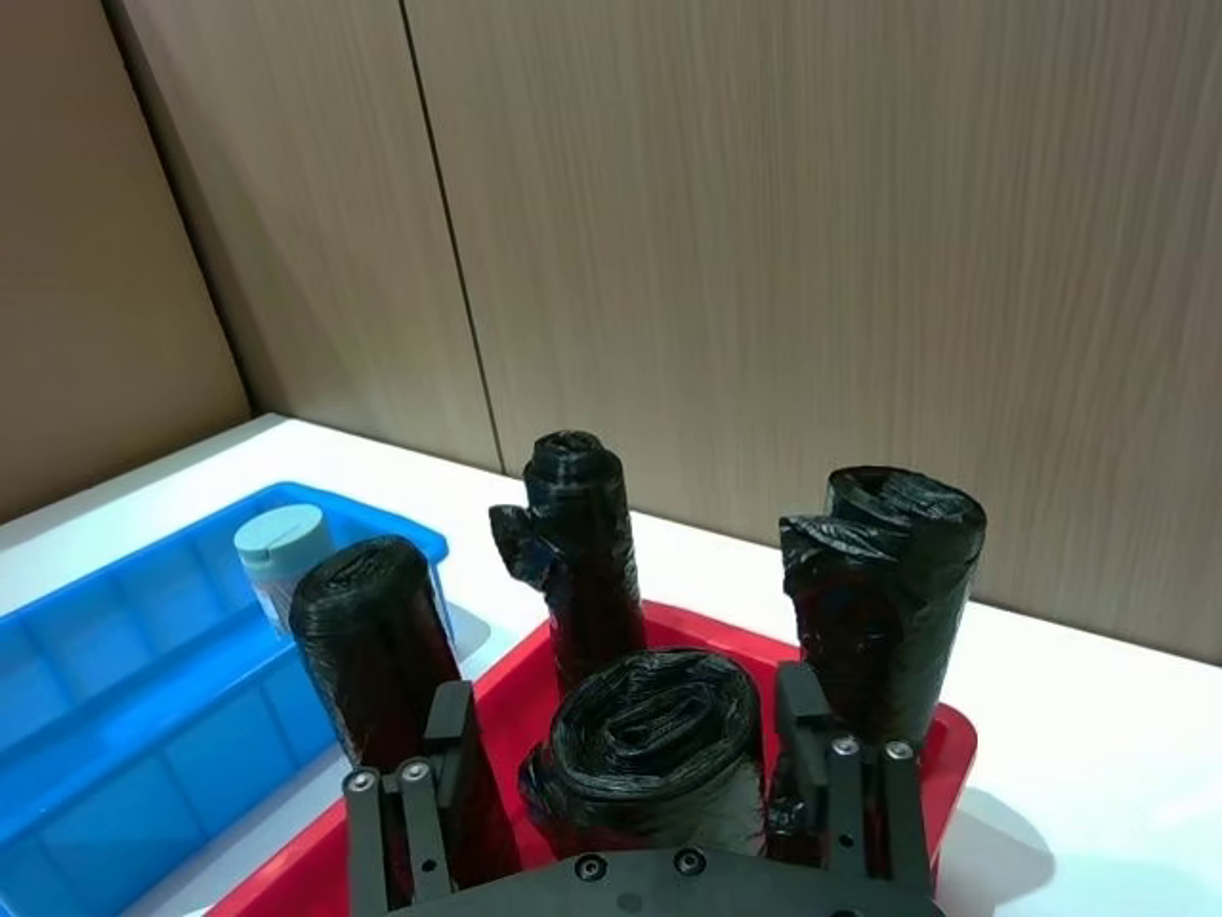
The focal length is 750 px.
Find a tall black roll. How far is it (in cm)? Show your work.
Location: (881, 568)
Opposite edges: (785, 576), (958, 626)
Span in pixels = √((958 - 785)² + (626 - 576)²) = 180 px
Actual span ≈ 5.1 cm
Distance = focal length · actual span / span in pixels = 750 · 5.1 / 180 = 21.2 cm
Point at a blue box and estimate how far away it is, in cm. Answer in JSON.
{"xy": [149, 702], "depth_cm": 42.8}
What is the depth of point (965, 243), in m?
0.350
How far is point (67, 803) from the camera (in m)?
0.283
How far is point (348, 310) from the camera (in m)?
0.683
